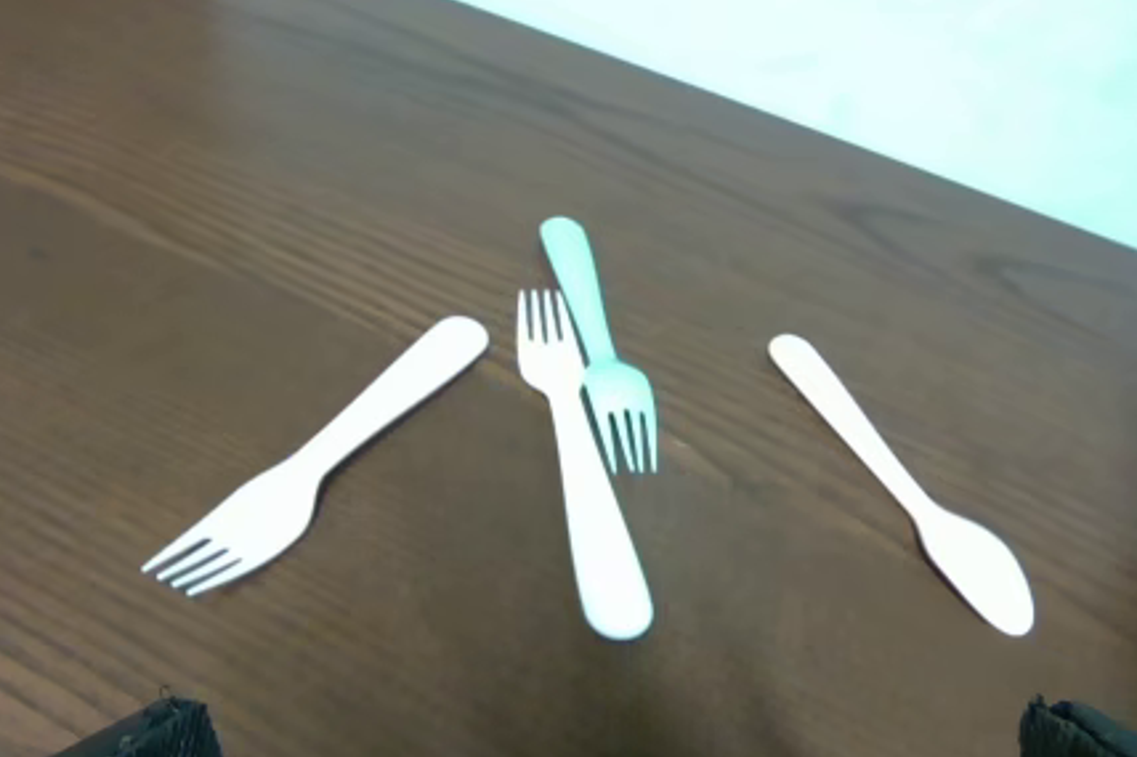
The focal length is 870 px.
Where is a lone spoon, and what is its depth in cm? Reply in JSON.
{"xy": [904, 484], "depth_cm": 34.1}
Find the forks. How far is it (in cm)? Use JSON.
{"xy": [585, 471], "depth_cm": 30.9}
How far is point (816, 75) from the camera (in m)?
0.545
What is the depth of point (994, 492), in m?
0.354
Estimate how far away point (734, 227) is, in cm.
45.9
